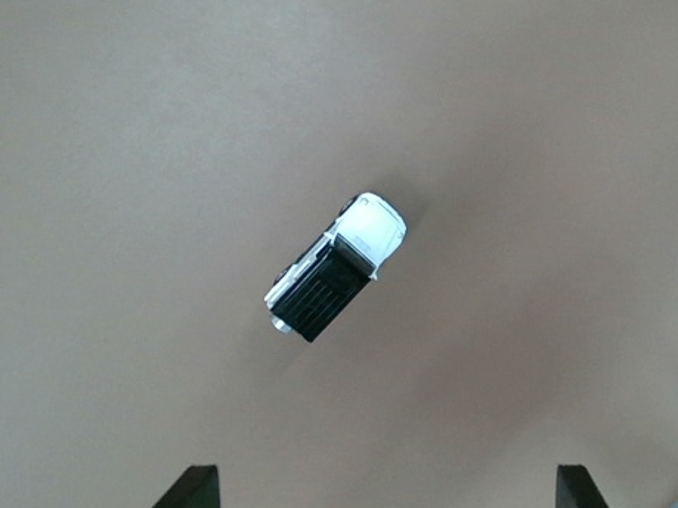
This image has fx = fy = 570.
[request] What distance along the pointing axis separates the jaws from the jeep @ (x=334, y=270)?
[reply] 11.2 in
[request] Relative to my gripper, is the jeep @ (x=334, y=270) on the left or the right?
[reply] left
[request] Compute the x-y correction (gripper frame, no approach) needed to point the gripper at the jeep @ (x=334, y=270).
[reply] left: 2.4 in and up: 1.2 in
